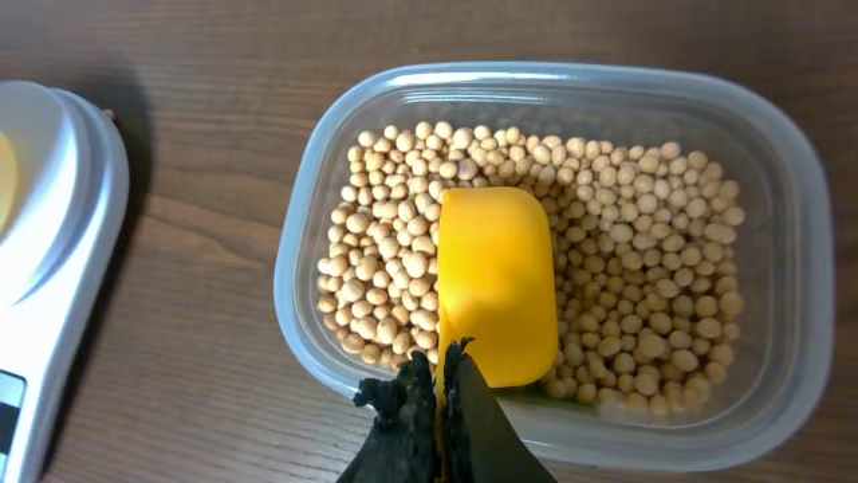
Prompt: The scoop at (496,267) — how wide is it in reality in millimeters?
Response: roughly 32 millimetres

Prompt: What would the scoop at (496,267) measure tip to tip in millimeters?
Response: roughly 57 millimetres

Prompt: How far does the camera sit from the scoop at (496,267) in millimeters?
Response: roughly 117 millimetres

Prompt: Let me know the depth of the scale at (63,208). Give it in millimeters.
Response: roughly 224 millimetres

